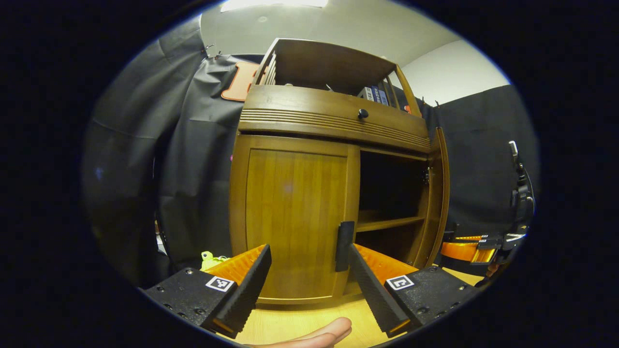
Of the two, the spot at (278, 115) and the spot at (285, 80), the one nearest the camera is the spot at (278, 115).
In the real scene, the spot at (293, 81) and the spot at (285, 80) are separated by 1.8 inches, point to point.
Of the spot at (323, 131) and the spot at (293, 81), the lower depth value goes to the spot at (323, 131).
distance from the spot at (323, 131) to the spot at (271, 145) is roughly 4.3 inches
The depth of the spot at (181, 152) is 17.8 inches.
